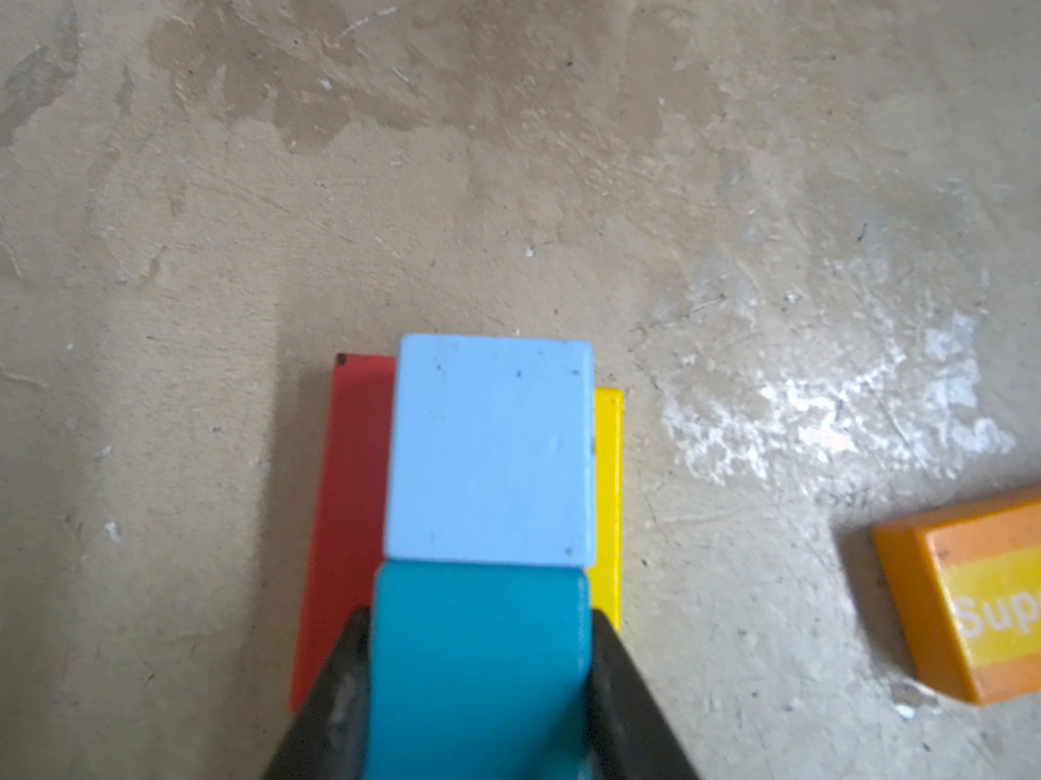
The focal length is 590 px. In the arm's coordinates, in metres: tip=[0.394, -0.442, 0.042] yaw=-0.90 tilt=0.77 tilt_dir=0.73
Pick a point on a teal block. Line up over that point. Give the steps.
Teal block: at (475, 704)
Where the gripper would land: (470, 652)
Offset right in the picture ≈ 0.002 m
Offset up in the picture ≈ -0.003 m
Picture right, in the arm's axes = (cos(yaw), sin(yaw)) = (cos(-0.90), sin(-0.90)) = (0.622, -0.783)
Picture up, in the arm's axes = (-sin(yaw), cos(yaw)) = (0.783, 0.622)
Move = offset right × picture right + offset up × picture up = 0.002 × (0.622, -0.783) + (-0.003) × (0.783, 0.622) = (-0.001, -0.003) m
Goal = tip + move = (0.394, -0.442) + (-0.001, -0.003) = (0.393, -0.445) m
Length of the move = √((-0.001)² + (-0.003)²) = 0.003 m
Already lined up (within 0.02 m)? 0.003 < 0.02, so yes
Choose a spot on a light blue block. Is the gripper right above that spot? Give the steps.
Light blue block: at (492, 448)
Where the gripper would land: (470, 652)
Offset right in the picture ≈ 0.005 m
Offset up in the picture ≈ 0.028 m
Picture right, in the arm's axes = (cos(yaw), sin(yaw)) = (cos(-0.90), sin(-0.90)) = (0.622, -0.783)
Picture up, in the arm's axes = (-sin(yaw), cos(yaw)) = (0.783, 0.622)
Move = offset right × picture right + offset up × picture up = 0.005 × (0.622, -0.783) + 0.028 × (0.783, 0.622) = (0.025, 0.014) m
Goal = tip + move = (0.394, -0.442) + (0.025, 0.014) = (0.419, -0.428) m
Length of the move = √(0.025² + 0.014²) = 0.029 m
Lined up (within 0.02 m)? 0.029 ≥ 0.02, so no
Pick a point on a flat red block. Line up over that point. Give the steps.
Flat red block: at (352, 521)
Where the gripper would land: (470, 652)
Offset right in the picture ≈ -0.023 m
Offset up in the picture ≈ 0.018 m
Picture right, in the arm's axes = (cos(yaw), sin(yaw)) = (cos(-0.90), sin(-0.90)) = (0.622, -0.783)
Picture up, in the arm's axes = (-sin(yaw), cos(yaw)) = (0.783, 0.622)
Move = offset right × picture right + offset up × picture up = -0.023 × (0.622, -0.783) + 0.018 × (0.783, 0.622) = (0.000, 0.029) m
Goal = tip + move = (0.394, -0.442) + (0.000, 0.029) = (0.394, -0.413) m
Length of the move = √(0.000² + 0.029²) = 0.029 m
Already lined up (within 0.02 m)? 0.029 ≥ 0.02, so no
